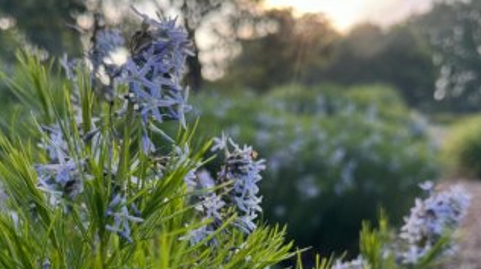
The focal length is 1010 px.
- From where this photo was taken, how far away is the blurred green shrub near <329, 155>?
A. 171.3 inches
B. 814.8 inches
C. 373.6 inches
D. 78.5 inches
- A
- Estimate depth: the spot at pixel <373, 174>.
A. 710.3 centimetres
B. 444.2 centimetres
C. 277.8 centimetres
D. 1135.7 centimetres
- B
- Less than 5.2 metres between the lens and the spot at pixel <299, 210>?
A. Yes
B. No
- A
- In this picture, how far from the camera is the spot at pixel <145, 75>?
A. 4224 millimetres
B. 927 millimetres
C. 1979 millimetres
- C
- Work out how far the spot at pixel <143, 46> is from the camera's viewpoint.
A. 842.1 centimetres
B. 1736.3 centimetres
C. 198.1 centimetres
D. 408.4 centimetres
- C
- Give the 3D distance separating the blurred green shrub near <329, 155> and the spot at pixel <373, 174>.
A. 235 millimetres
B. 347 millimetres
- A
